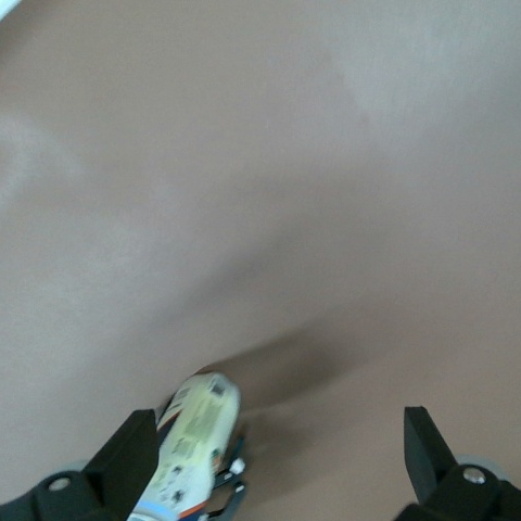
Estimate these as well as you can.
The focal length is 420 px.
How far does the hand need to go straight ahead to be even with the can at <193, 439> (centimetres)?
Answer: 21.2 centimeters from the fingertips.
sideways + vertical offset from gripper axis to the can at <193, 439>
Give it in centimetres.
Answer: Shift 9.4 centimeters left and 13.0 centimeters down.
